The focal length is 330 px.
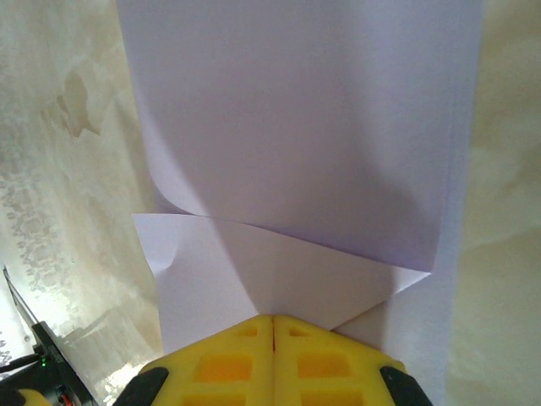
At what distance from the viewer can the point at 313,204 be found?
0.234ft

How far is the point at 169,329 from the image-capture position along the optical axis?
14.2 centimetres

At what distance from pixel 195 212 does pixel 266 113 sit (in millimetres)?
44

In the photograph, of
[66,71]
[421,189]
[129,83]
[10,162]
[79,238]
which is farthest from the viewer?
[10,162]

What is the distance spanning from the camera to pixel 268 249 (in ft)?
0.278

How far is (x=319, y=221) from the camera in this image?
0.071 m

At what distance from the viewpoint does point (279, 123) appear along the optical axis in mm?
72

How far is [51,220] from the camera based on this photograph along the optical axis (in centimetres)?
24.6

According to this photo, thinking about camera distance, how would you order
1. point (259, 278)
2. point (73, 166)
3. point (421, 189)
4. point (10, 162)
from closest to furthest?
point (421, 189) < point (259, 278) < point (73, 166) < point (10, 162)

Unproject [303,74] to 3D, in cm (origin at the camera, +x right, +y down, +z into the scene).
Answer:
(0.6, -2.6, 6.4)

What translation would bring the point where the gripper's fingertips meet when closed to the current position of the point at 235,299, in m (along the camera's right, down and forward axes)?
(-0.011, -0.007, 0.007)

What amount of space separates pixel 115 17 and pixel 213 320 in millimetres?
104

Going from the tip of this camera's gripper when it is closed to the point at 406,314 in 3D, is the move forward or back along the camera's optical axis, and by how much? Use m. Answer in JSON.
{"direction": "back", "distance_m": 0.030}

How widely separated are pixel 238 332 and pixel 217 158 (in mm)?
45

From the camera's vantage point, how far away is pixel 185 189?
0.104 meters

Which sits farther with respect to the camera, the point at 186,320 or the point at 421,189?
the point at 186,320

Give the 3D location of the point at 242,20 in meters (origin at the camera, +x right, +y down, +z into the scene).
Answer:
(-0.006, -0.040, 0.071)

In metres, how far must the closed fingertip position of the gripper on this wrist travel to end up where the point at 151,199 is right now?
0.066

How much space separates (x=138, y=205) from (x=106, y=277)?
3.21 inches

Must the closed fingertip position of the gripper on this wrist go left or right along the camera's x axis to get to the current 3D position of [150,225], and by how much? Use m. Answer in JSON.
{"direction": "left", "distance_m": 0.046}

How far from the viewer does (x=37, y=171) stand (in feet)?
0.758

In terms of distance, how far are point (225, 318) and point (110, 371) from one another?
202 mm

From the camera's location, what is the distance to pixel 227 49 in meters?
0.077

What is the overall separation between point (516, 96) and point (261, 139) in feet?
0.156

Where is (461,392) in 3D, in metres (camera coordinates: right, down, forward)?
(0.035, 0.034, 0.061)

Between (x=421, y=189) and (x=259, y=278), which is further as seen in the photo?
(x=259, y=278)

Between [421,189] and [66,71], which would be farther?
[66,71]
